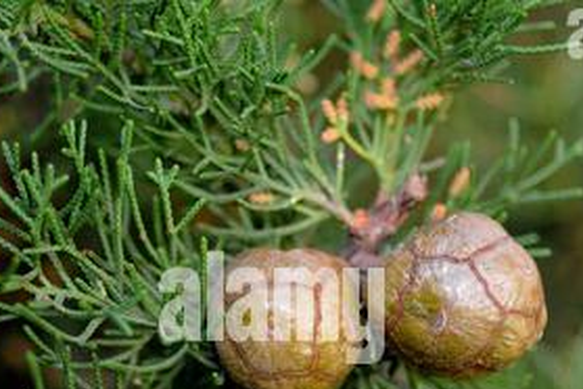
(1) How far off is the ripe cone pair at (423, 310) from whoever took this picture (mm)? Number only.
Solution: 336
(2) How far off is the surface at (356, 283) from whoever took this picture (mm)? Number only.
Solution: 347
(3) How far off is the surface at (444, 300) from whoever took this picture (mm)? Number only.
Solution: 334
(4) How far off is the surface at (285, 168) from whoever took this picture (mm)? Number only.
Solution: 358
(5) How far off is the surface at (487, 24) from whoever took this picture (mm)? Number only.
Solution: 345
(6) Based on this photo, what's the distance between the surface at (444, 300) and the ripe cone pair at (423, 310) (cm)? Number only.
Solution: 0.5
